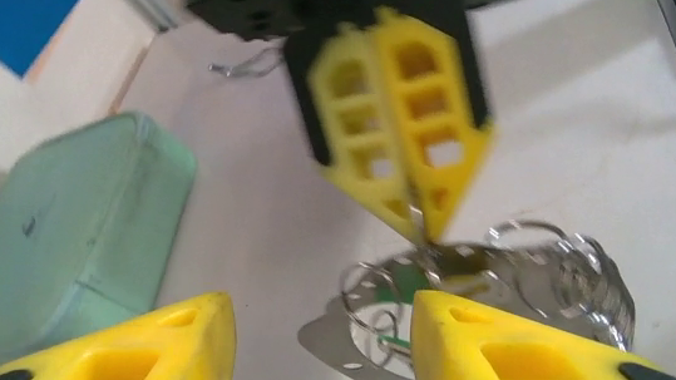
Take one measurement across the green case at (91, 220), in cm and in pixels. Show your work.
Physical size ≈ 24.5 cm
Edge pixels: (11, 358), (150, 119)
Size in pixels = sqrt((150 - 11)^2 + (358 - 119)^2) = 276 px
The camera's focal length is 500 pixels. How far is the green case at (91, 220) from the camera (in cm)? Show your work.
Distance from the camera = focal length * physical size / size in pixels = 500 * 24.5 / 276 = 44.4 cm
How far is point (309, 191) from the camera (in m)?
0.46
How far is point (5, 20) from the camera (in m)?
0.69
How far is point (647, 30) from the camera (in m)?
0.37
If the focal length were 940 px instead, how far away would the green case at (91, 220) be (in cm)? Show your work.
Distance from the camera = focal length * physical size / size in pixels = 940 * 24.5 / 276 = 83.4 cm
